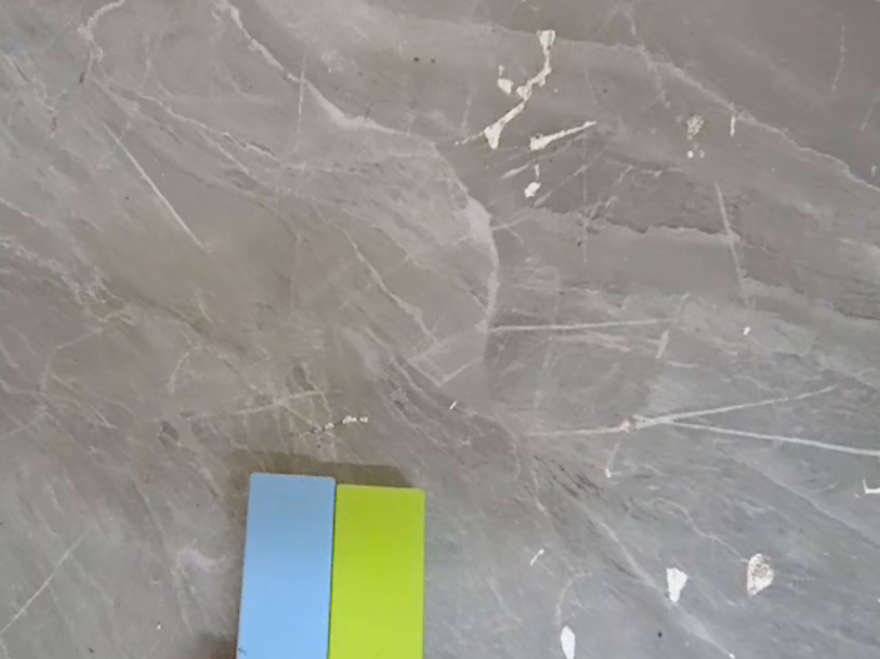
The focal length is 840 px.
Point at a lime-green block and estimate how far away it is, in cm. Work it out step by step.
Position in the image: (383, 514)
Endpoints: (332, 585), (425, 589)
Apparent span = sqrt((425 - 332)^2 + (589 - 585)^2) = 93 px
Real span: about 3.0 cm
Distance = focal length * real span / apparent span = 840 * 3.0 / 93 = 27.1 cm
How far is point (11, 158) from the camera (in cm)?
32.9
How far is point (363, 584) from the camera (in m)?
0.272
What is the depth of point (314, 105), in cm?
34.2
